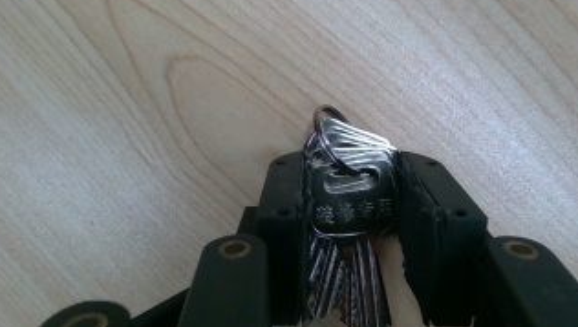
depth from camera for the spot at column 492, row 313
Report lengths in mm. about 65 millimetres
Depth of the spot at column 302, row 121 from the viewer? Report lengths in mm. about 112 millimetres
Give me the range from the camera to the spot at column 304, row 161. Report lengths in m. about 0.088 metres
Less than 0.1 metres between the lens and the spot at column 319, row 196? yes
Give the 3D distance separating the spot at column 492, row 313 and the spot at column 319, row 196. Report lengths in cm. about 4.0 centimetres
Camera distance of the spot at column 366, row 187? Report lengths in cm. about 8.6 centimetres
